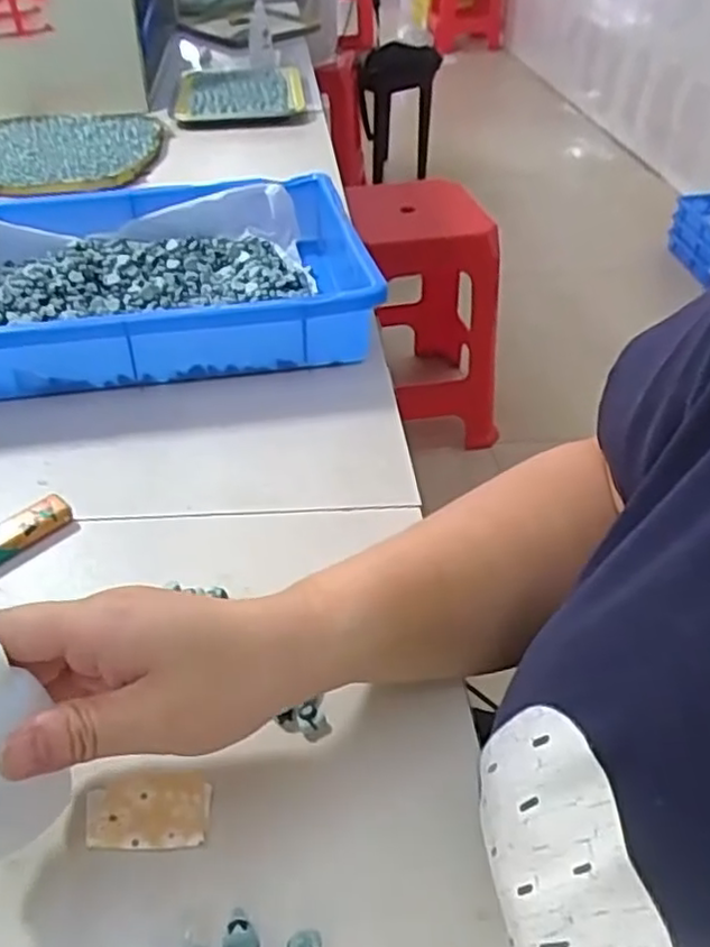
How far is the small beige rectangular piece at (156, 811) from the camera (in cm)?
30.3
